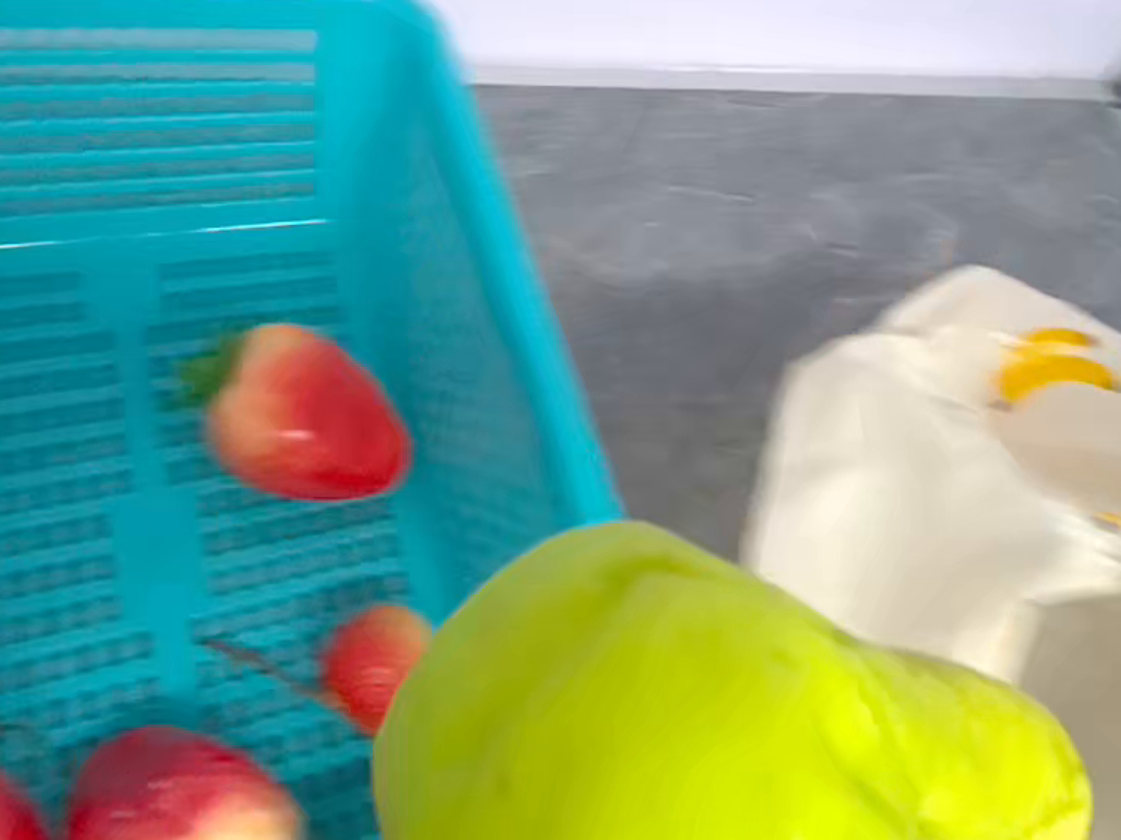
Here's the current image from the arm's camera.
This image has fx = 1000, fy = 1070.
<question>With respect to the big red fruit at column 182, row 815, is the yellow-green pear-shaped plastic fruit at column 675, row 778 on the right or the left as seen in the photo?</question>
<answer>Right.</answer>
<question>In the displayed image, does the big red fruit at column 182, row 815 lie down or up relative to the large red strawberry at column 300, row 414?</question>
<answer>Down.</answer>
<question>Would the large red strawberry at column 300, row 414 turn out too wide for fingers spreading to 8 centimetres?</question>
<answer>No.</answer>
<question>In the camera view, which way is the large red strawberry at column 300, row 414 from the yellow-green pear-shaped plastic fruit at column 675, row 778: left or right?</question>
<answer>Left.</answer>
